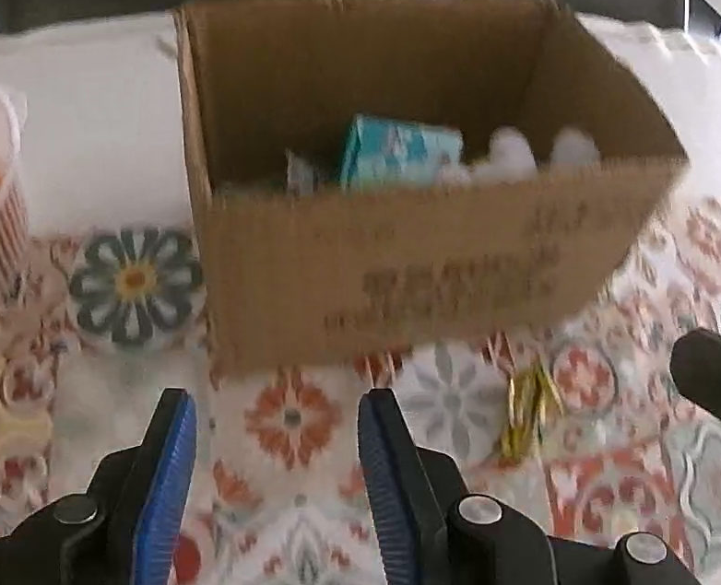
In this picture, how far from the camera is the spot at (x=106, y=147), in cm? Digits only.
40.8
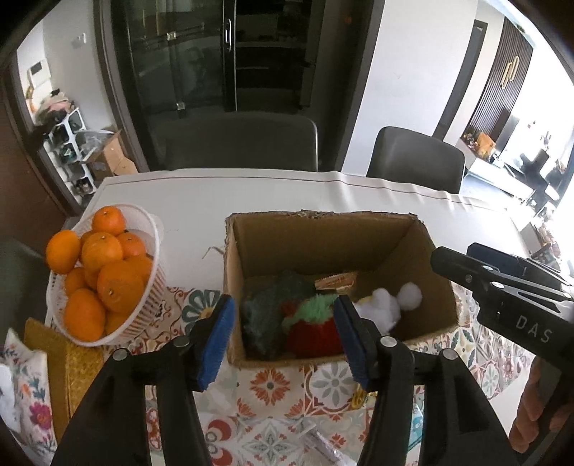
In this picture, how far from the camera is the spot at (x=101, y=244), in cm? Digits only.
23.0
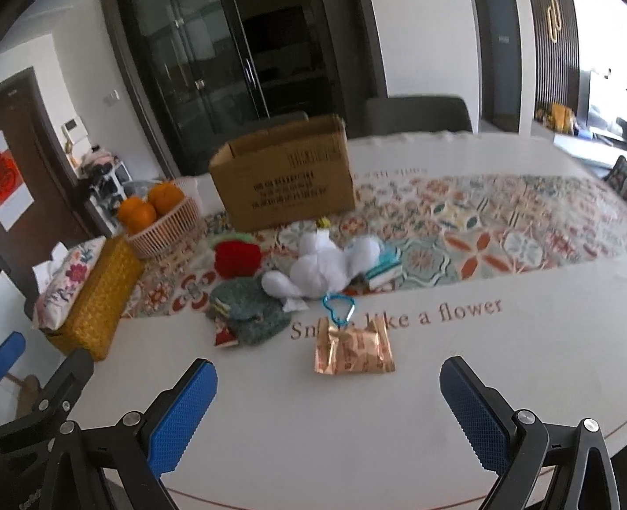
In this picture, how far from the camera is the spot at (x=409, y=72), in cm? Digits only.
123.4
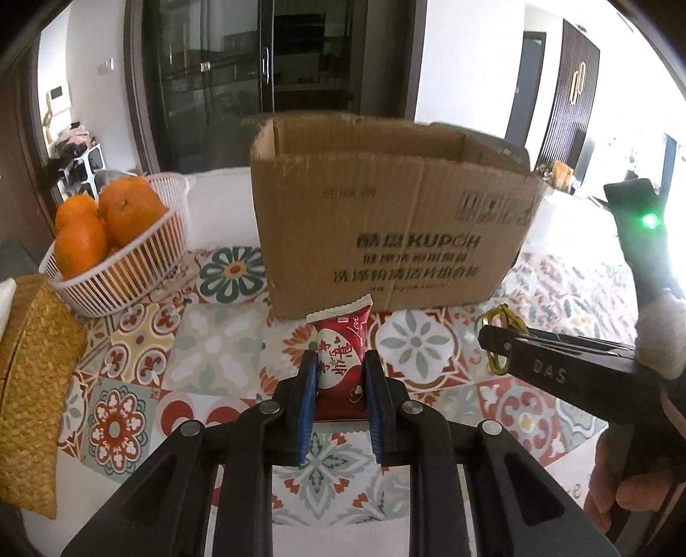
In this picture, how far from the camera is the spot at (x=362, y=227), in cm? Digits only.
17.5
